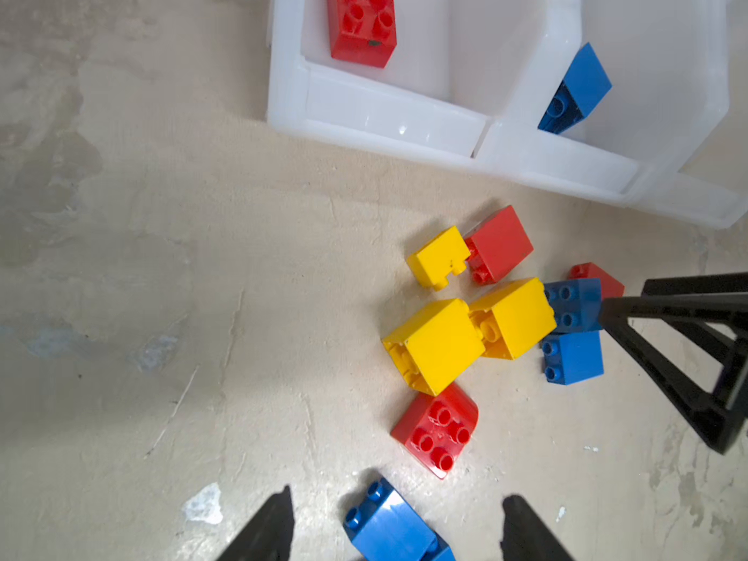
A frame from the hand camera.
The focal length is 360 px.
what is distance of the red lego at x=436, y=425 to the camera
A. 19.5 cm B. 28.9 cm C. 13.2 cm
A
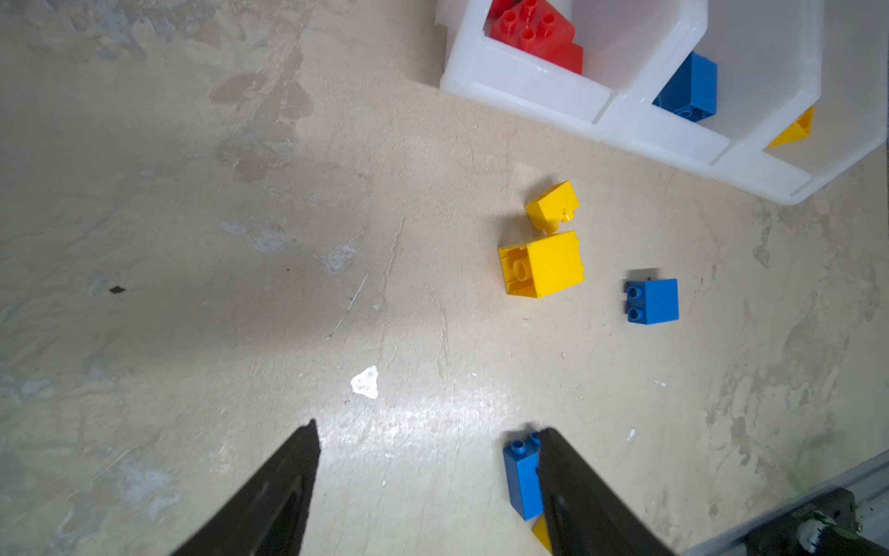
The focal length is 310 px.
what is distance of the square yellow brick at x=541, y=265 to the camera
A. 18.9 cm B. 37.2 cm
A
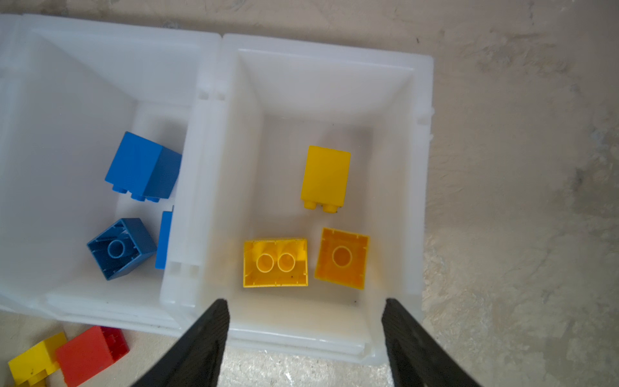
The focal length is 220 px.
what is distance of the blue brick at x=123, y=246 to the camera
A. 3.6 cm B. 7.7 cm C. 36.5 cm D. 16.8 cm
D
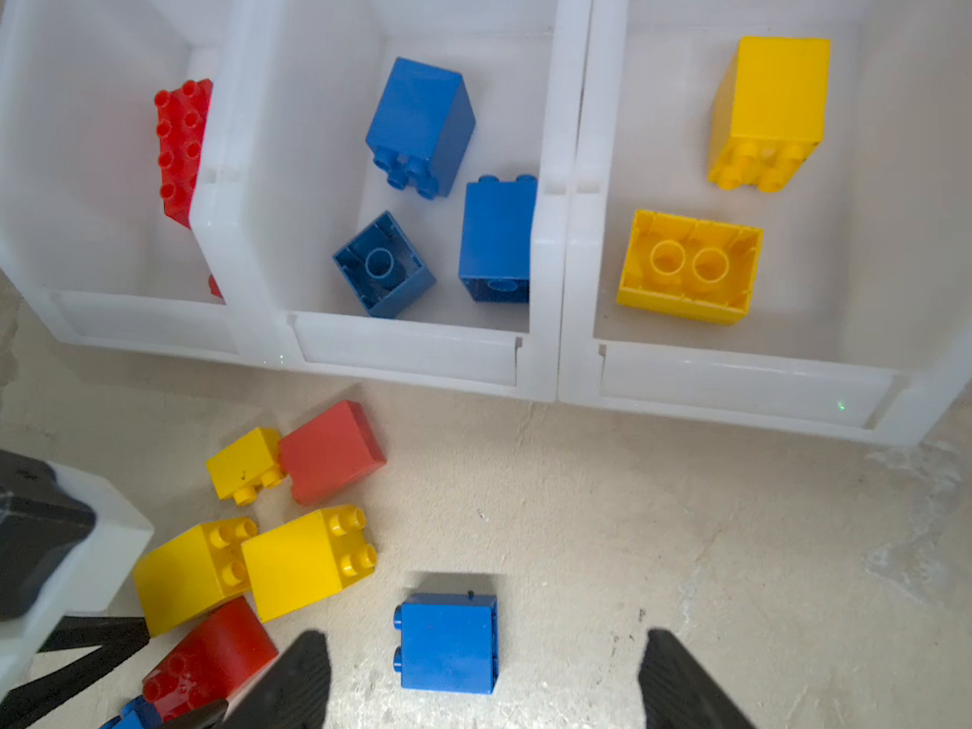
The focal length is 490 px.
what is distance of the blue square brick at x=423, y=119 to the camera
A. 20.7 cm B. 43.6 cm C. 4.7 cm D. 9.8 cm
A
